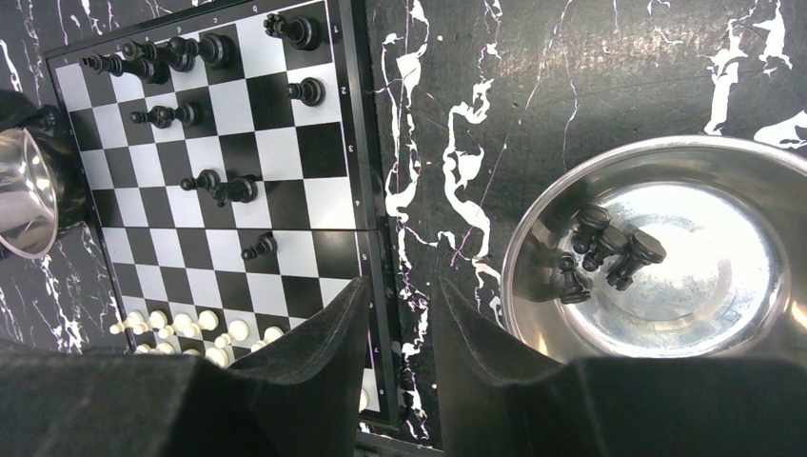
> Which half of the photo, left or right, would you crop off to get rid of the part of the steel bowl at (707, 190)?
Right.
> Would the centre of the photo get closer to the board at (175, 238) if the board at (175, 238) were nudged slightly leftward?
No.
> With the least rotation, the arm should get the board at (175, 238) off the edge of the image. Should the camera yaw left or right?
Right.
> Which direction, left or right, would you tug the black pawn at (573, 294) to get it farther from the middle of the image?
Right.
